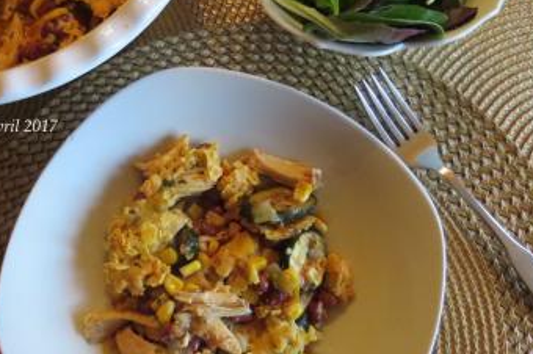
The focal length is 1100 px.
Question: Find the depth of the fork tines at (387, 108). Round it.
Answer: 61 centimetres

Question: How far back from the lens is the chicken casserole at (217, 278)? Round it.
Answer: 58 centimetres

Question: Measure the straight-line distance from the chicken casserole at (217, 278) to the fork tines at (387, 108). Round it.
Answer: 14 centimetres

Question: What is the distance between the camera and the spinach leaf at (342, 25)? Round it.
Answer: 57 centimetres

